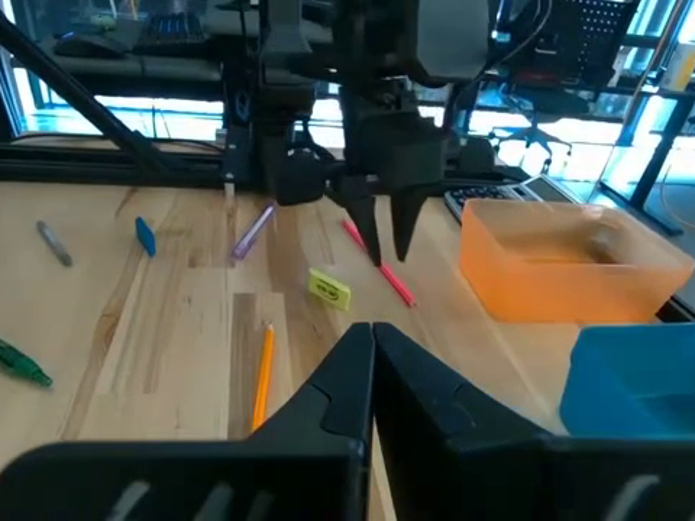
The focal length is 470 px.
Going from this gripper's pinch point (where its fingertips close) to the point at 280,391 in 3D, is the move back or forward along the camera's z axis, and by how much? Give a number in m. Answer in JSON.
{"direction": "forward", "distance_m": 0.215}

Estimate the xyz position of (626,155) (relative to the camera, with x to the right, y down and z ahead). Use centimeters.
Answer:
(211.9, -79.9, 363.2)

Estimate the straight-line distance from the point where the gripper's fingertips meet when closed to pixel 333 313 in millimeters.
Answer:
299

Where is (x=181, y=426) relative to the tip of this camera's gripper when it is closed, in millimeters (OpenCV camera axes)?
(-111, 85, 180)

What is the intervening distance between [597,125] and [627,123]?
25.1 cm

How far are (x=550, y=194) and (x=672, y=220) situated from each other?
297.3 cm

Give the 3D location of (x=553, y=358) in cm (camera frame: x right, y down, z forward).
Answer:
(17.1, 8.1, 39.4)

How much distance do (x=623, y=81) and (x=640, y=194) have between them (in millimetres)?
1108

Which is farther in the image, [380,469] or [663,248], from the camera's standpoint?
[663,248]

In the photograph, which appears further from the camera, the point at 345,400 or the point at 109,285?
the point at 109,285

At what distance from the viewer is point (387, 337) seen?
95 mm

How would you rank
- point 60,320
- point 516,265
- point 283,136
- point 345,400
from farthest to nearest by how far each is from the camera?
point 283,136 > point 516,265 > point 60,320 > point 345,400

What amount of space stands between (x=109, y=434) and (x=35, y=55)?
16.75 inches

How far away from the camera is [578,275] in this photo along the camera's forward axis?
40.6cm

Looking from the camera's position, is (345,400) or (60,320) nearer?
(345,400)

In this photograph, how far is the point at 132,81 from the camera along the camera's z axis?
0.84 metres

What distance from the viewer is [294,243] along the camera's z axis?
49.7cm

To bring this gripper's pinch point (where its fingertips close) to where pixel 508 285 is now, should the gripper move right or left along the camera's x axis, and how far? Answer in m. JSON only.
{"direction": "right", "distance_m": 0.132}

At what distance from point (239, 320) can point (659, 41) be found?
13.662 feet

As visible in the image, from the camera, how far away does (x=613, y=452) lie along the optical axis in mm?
35

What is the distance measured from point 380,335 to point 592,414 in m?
0.27

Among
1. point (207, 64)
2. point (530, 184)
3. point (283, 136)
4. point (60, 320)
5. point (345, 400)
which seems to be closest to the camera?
point (345, 400)

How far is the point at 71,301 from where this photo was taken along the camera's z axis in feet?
1.23

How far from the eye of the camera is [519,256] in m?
0.53

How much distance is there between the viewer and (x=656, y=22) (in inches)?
132.93

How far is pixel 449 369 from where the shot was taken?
0.265 feet

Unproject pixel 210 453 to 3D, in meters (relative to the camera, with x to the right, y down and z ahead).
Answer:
(-0.010, 0.014, 0.034)
